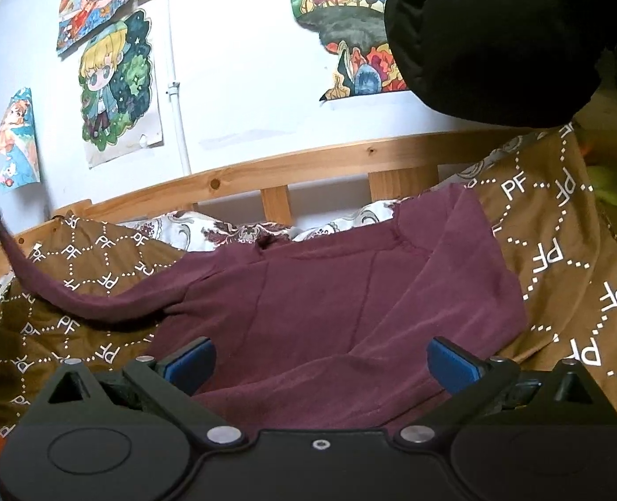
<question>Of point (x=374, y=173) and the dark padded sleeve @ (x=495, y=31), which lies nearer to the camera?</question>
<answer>That's the dark padded sleeve @ (x=495, y=31).</answer>
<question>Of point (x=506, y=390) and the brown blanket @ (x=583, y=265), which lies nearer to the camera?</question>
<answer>That's point (x=506, y=390).</answer>
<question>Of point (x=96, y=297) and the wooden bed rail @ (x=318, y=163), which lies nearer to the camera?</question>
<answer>That's point (x=96, y=297).</answer>
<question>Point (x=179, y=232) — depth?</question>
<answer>It's about 58.6 cm away.</answer>
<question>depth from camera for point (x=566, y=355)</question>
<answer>Somewhere near 16.9 cm.</answer>
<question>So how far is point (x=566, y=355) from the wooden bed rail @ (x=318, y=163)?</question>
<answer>About 47.6 cm apart.</answer>
